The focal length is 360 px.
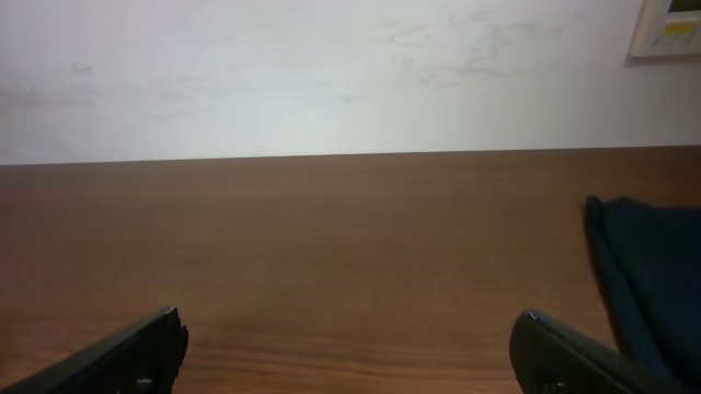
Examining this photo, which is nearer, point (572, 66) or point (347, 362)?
point (347, 362)

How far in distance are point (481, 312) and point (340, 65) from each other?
0.41 metres

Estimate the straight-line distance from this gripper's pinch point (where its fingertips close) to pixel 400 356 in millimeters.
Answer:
209

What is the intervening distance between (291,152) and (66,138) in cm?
44.3

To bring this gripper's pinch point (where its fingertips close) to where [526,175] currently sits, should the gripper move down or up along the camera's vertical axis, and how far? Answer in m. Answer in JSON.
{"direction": "up", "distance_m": 0.064}

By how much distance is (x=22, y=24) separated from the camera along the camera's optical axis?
0.58 meters

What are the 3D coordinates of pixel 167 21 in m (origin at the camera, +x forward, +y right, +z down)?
(0.552, -0.282, -0.273)

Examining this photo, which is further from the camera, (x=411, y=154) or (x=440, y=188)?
(x=411, y=154)

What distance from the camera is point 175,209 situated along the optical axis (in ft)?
1.68

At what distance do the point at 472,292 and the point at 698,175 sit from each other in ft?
1.33

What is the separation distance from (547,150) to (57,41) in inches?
32.69

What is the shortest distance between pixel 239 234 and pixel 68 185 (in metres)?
0.40

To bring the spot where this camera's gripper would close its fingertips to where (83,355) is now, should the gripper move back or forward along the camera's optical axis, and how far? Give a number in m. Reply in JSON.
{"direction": "back", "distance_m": 0.030}

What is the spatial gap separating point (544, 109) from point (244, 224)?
48.4 centimetres

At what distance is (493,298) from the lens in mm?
323

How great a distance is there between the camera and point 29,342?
0.32 metres

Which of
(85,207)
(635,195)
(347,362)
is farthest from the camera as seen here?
(85,207)

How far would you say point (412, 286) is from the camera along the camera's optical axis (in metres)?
0.34

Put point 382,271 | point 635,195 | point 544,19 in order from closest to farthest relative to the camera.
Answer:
1. point 382,271
2. point 635,195
3. point 544,19

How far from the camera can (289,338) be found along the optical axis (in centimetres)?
30.1

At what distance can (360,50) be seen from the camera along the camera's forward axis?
0.54 meters

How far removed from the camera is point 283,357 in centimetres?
28.5

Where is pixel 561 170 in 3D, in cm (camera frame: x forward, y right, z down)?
(52.3, 31.7, -3.8)

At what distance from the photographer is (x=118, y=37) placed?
0.57 m

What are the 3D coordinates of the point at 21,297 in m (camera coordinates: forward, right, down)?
(0.372, -0.344, 0.107)

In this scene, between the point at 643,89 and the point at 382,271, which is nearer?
the point at 382,271

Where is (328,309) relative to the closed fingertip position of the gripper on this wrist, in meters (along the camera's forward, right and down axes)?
(0.231, -0.017, 0.069)
